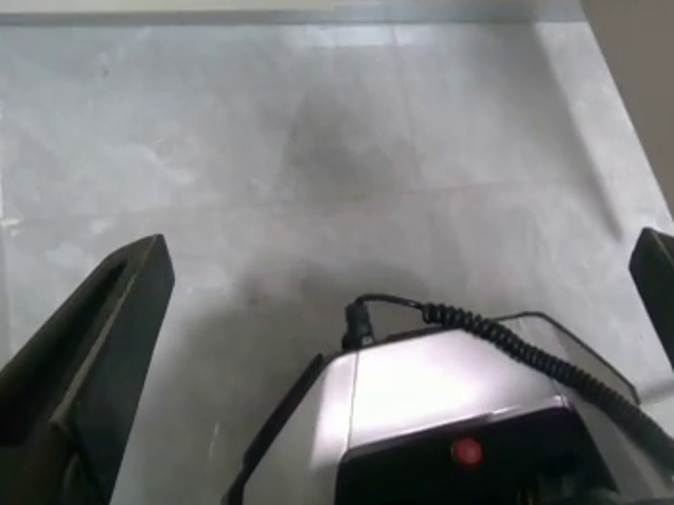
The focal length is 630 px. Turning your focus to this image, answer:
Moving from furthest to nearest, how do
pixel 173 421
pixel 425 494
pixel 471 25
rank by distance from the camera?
pixel 471 25 → pixel 173 421 → pixel 425 494

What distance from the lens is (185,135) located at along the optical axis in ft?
2.913

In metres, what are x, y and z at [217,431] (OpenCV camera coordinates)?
(-0.156, 0.235, 0.815)

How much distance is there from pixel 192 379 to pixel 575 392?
0.476 metres

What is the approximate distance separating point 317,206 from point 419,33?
338mm

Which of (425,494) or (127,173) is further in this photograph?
(127,173)

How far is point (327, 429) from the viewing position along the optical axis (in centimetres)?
58.1

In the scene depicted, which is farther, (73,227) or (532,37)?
(532,37)

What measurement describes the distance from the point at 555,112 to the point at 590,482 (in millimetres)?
637

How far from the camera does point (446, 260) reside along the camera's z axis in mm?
942

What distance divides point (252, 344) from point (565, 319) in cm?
48.8

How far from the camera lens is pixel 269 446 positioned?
0.579 metres

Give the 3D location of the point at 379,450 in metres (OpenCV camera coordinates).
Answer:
(0.041, 0.192, 0.596)

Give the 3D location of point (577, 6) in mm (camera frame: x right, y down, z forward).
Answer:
(378, -387, 988)

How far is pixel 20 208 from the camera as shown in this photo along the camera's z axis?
32.29 inches

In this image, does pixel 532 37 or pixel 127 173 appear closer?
pixel 127 173

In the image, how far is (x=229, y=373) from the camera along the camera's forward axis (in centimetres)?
83.4

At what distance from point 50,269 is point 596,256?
0.812 m

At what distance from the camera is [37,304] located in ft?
2.621

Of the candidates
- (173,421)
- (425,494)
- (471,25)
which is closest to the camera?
(425,494)

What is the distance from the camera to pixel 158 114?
0.885 metres

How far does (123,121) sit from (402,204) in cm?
40.9

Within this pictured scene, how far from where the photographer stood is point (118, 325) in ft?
0.487
